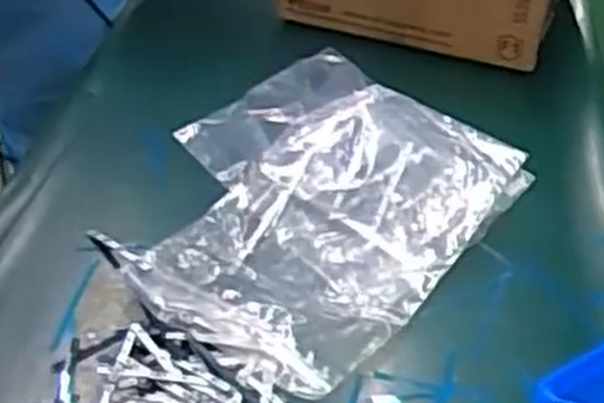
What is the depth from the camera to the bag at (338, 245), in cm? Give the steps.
Edge pixels: (416, 100), (201, 343)
Actual size across the view ≈ 18.0 cm
Size in pixels = sqrt((416 - 201)^2 + (343 - 100)^2) = 324 px
Focal length ≈ 890 px
Depth = focal length * actual size / size in pixels = 890 * 18.0 / 324 = 49.4 cm
